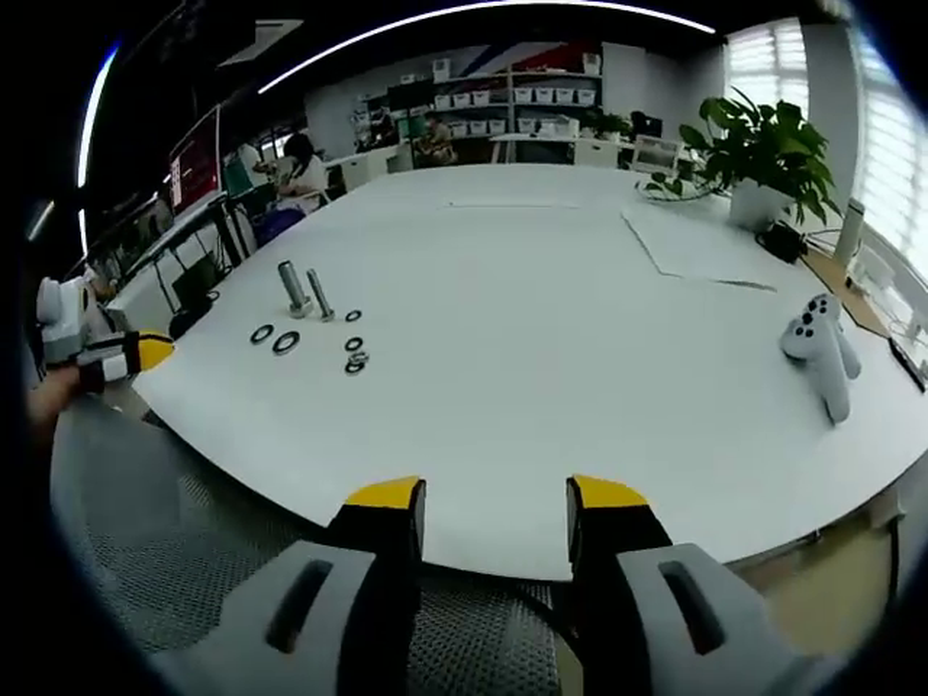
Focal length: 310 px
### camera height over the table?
Around 0.169m.

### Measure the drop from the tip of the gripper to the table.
Around 0.042m.

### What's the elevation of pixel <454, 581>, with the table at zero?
Around 0.000m.

